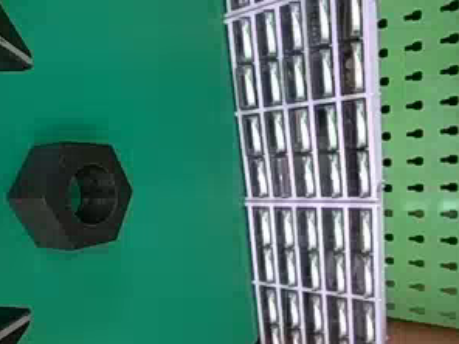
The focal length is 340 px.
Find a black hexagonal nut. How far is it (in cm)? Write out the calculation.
Location: (67, 166)
Opposite edges: (8, 196), (131, 196)
Size in the image = 131 − 8 = 123 px
True size ≈ 10.0 cm
Depth = focal length × true size / size in the image = 340 × 10.0 / 123 = 27.6 cm
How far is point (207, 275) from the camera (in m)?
0.524
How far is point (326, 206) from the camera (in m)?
0.559
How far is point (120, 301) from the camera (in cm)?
36.8
